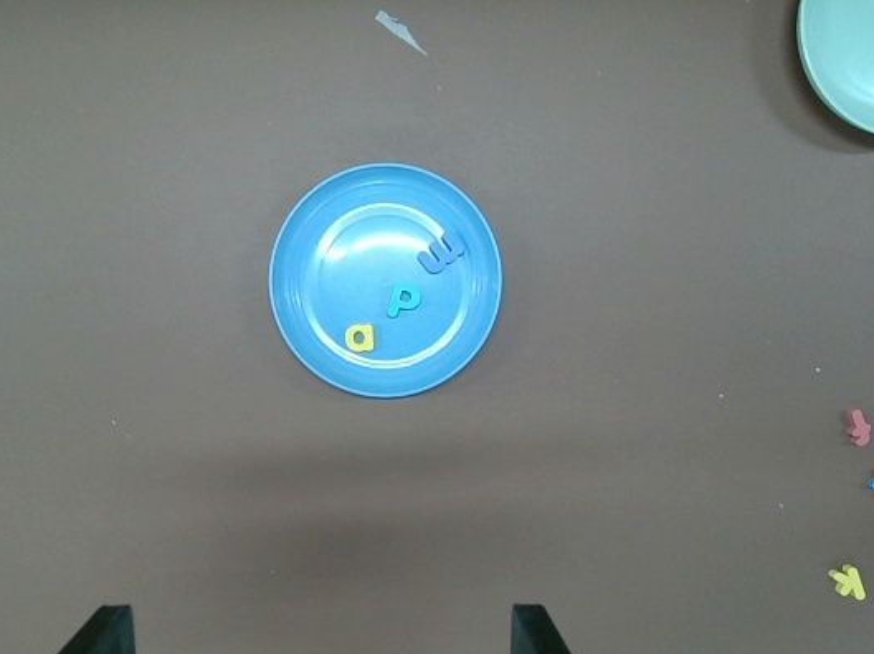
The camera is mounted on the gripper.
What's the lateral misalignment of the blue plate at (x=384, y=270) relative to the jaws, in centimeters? Looks like 2.6 centimeters right.
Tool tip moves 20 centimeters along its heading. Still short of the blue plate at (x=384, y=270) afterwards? yes
